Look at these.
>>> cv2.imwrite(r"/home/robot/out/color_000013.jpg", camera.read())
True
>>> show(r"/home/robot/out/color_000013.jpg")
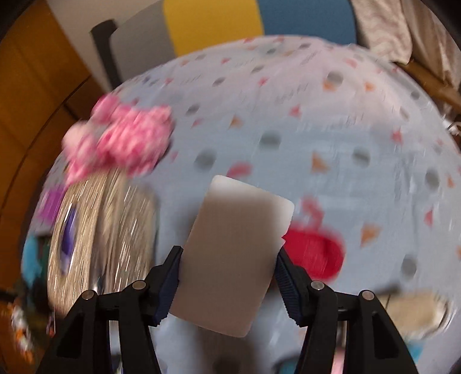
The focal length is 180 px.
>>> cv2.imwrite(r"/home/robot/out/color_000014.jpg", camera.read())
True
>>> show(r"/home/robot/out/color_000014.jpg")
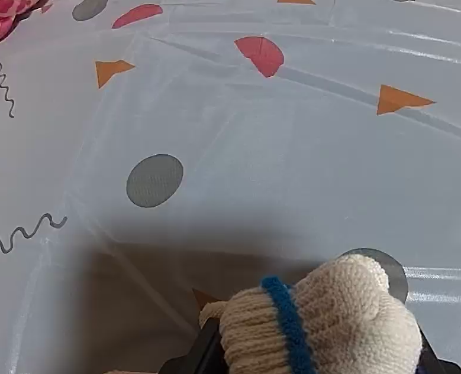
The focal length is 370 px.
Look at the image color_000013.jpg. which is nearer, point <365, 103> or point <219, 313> point <219, 313>
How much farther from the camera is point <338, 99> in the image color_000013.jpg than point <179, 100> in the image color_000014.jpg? 2.8 inches
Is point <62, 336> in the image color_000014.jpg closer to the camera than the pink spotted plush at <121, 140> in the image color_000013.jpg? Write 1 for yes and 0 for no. 1
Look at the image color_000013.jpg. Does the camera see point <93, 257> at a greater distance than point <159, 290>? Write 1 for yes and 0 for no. 1
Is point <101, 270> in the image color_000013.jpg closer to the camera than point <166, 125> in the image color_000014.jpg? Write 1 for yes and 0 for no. 1
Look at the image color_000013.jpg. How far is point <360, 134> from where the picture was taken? 9.0 inches
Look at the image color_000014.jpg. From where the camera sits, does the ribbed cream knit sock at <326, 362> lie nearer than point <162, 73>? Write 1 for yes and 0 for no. 1
